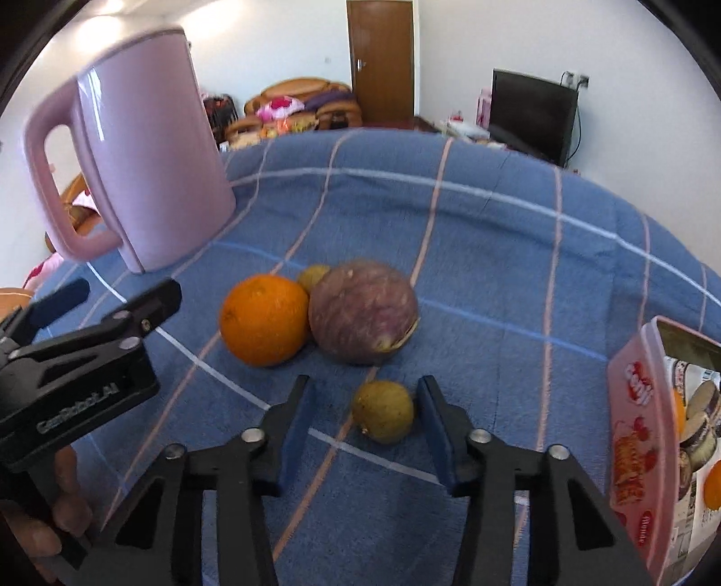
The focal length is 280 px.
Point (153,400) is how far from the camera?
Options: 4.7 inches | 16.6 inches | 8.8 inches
4.7 inches

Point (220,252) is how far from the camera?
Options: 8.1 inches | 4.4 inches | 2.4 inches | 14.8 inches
8.1 inches

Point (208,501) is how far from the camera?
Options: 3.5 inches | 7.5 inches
3.5 inches

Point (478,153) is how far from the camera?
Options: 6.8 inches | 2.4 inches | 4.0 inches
6.8 inches

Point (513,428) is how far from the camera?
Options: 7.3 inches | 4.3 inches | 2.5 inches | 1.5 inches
4.3 inches

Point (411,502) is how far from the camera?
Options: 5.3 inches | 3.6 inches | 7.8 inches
3.6 inches

